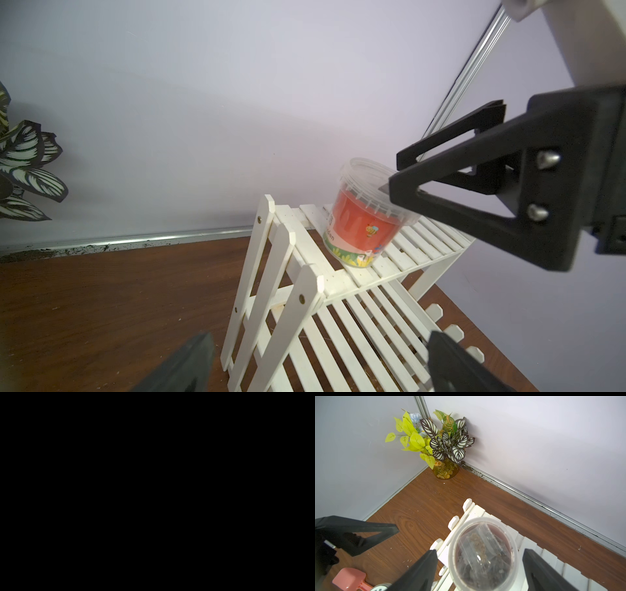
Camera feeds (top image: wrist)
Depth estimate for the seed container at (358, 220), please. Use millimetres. 150 mm
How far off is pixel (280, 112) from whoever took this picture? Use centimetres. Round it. 47 cm
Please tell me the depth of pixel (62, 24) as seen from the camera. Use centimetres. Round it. 27 cm
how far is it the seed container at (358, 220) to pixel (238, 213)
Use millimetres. 496 mm
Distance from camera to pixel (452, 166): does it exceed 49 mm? yes
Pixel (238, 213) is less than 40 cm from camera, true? no
